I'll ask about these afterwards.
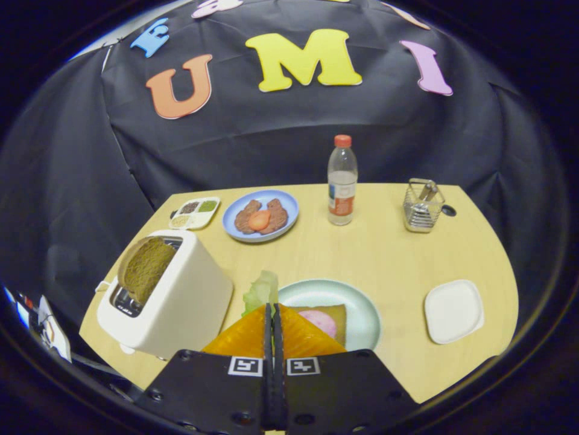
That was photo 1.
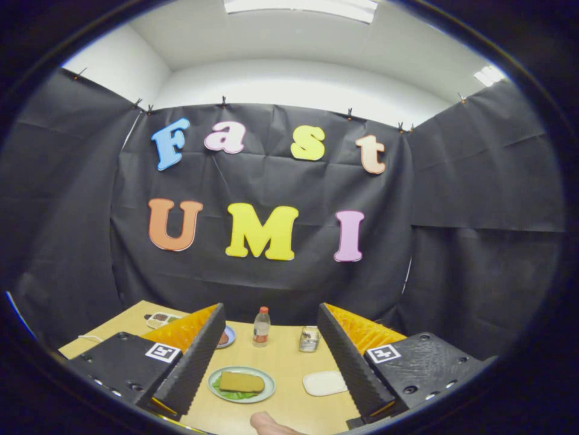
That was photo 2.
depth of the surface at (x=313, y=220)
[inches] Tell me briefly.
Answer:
Close to 39.7 inches.
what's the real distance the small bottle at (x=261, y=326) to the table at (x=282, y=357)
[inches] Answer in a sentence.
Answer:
That's roughly 7.2 inches.
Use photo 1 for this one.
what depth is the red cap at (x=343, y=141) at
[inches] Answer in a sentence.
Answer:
I'd estimate 13.1 inches.
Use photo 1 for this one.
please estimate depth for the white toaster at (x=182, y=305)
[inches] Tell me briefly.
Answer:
Close to 7.6 inches.
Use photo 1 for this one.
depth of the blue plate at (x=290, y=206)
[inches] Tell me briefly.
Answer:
20.8 inches from the camera.
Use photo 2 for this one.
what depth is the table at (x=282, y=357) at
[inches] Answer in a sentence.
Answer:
I'd say 22.0 inches.
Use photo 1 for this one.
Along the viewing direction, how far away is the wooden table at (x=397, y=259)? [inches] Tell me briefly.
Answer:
14.0 inches from the camera.
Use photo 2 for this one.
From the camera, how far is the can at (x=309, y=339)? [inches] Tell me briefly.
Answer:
Close to 24.4 inches.
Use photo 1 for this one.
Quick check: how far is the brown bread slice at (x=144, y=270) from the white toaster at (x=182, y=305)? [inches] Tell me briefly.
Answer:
roughly 2.7 inches
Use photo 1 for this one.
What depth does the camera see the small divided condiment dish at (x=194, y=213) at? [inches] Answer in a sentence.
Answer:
I'd estimate 21.8 inches.
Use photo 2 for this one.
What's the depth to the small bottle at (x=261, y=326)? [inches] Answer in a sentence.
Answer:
That's 23.9 inches.
